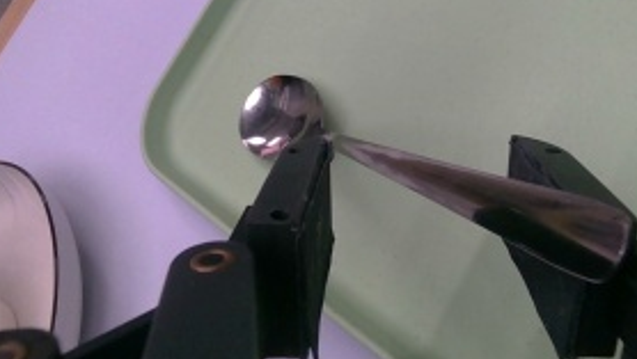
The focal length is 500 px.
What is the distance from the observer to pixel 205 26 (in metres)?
0.244

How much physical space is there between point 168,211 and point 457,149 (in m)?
0.136

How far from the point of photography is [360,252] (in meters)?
0.175

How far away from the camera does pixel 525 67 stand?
160mm

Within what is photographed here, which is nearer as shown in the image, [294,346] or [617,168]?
[294,346]

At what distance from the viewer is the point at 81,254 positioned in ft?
0.845

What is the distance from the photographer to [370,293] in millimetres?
169

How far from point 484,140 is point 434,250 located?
40mm

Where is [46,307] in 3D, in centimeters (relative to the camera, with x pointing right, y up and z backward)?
(-12.4, -5.9, -24.7)

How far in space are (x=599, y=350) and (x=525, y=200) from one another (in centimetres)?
2.7

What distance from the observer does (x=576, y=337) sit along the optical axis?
7.4 cm

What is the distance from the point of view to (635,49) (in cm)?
14.2

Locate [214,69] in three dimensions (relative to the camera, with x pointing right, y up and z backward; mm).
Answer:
(-50, 53, -243)

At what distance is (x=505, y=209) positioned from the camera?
0.074 m

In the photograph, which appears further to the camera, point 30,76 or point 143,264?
point 30,76

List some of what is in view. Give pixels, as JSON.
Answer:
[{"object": "metal spoon", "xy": [422, 177]}]

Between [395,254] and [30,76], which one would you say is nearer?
[395,254]

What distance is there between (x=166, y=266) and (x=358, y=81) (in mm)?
116
